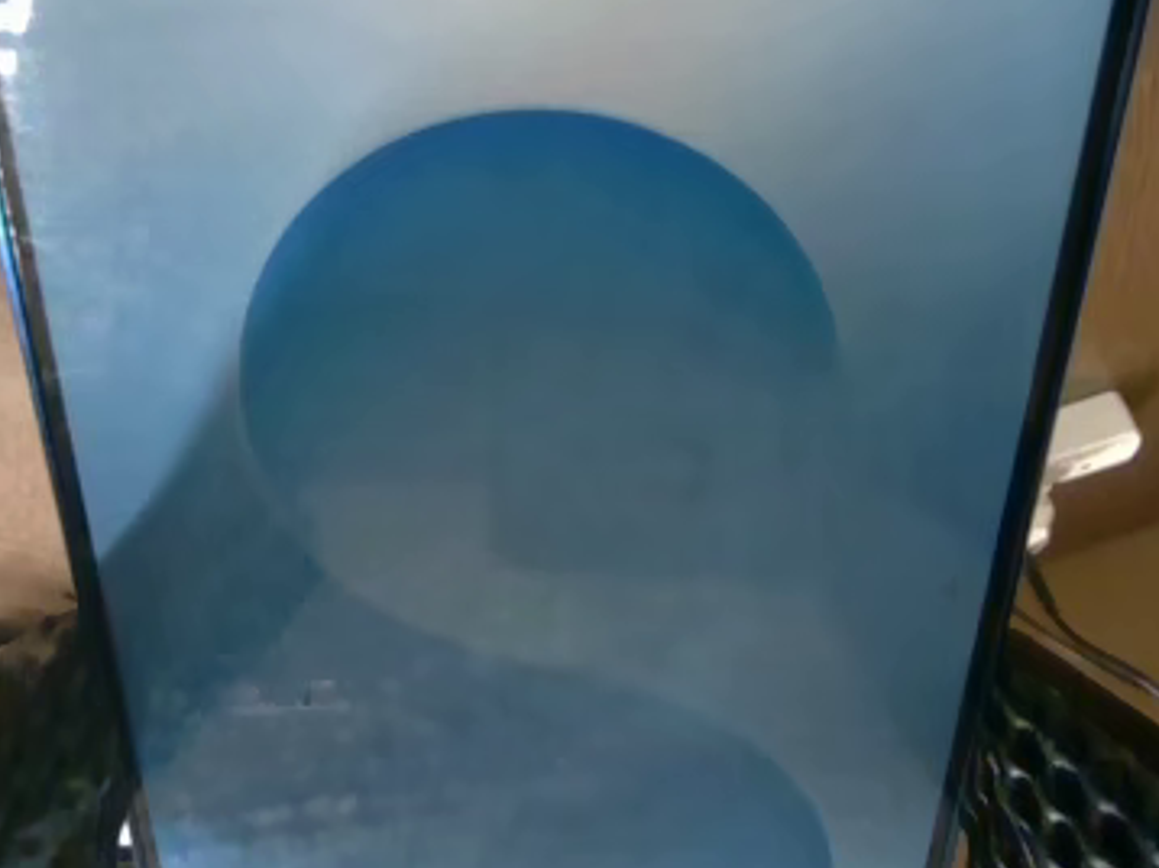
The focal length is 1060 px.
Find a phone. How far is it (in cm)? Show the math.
Position in the image: (545, 50)
Endpoints: (17, 304), (1076, 304)
Size in the image = 1076 - 17 = 1059 px
Physical size ≈ 7.8 cm
Depth = focal length × physical size / size in the image = 1060 × 7.8 / 1059 = 7.8 cm
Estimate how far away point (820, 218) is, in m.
0.076
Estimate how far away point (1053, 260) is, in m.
0.076
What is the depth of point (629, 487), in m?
0.083
